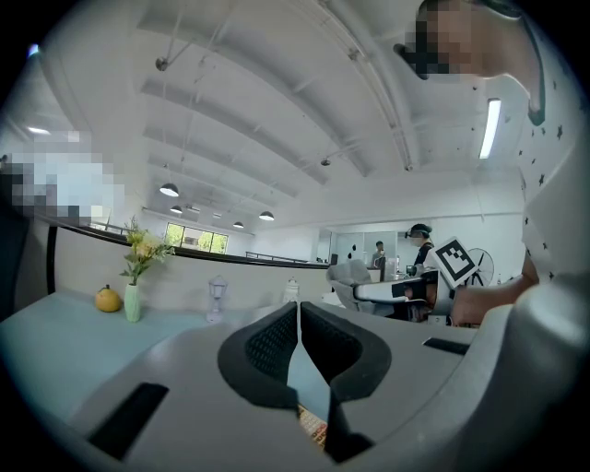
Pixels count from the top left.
For this image, determine the depth of the point at (185, 231). [m]
=> About 4.46m
Compute the depth of the point at (333, 277) in camera coordinates. [m]
=> About 0.22m
the point at (396, 176) further than 1m from cam
Reply YES or NO.
=> YES
Estimate the real-world distance between the point at (333, 277) and the point at (277, 230). [m]
=> About 5.46m
From where the camera sits, does the point at (277, 230) lie nearer than the point at (334, 271)? Reply YES or NO.
=> NO
Looking at this photo, what's the depth of the point at (257, 121), in m?
=> About 2.42m
